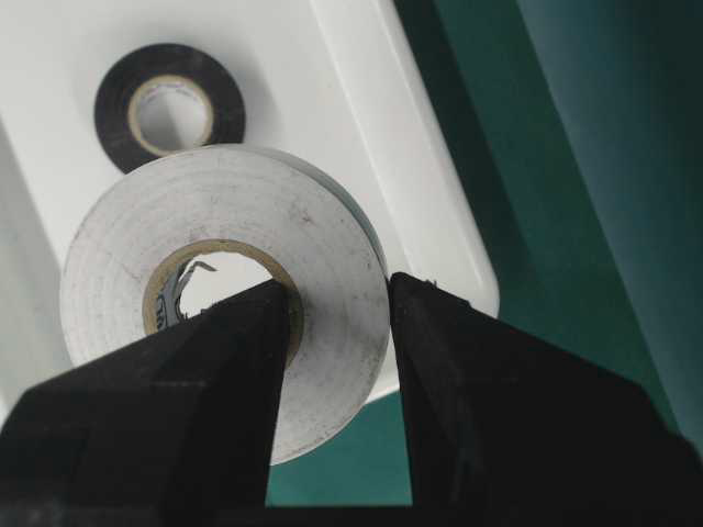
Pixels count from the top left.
For this image, determine the depth of the spot at (364, 275). Report lengths in inches. Number only.
5.7

Out of the spot at (348, 332) and the spot at (580, 56), which is closer in?
spot at (348, 332)

Between the spot at (344, 302) and the spot at (454, 372), what's closest to the camera?
spot at (454, 372)

From where the camera is, is the spot at (300, 125) the more distant one compared to the spot at (242, 389)? Return a boolean.
true

How far is the spot at (300, 125) from the spot at (364, 275)? Report lengths in inches. Number only.
8.7

Report the point-to-point distance between the spot at (454, 372) and the spot at (348, 332). Report lengths in inches. Number only.
2.2

